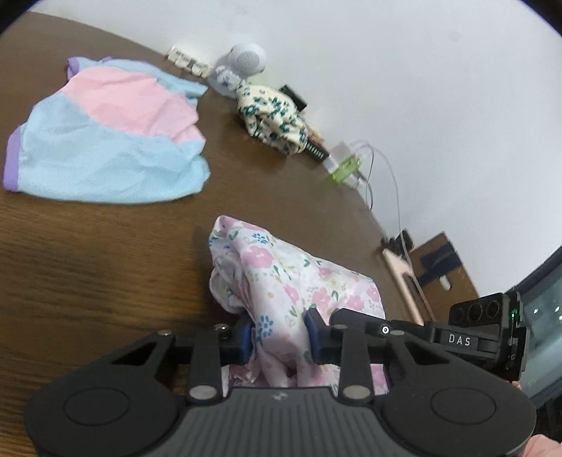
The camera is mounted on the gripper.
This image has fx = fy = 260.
- How far back from the lens is the spot at pixel (x=126, y=77), in cm? Number only.
= 20.4
- How far into the scene is the spot at pixel (x=84, y=217), counting from the camera, in cm? Number only.
= 13.3
- What's the camera's distance to the spot at pixel (x=359, y=363), in cm? Number only.
= 7.3
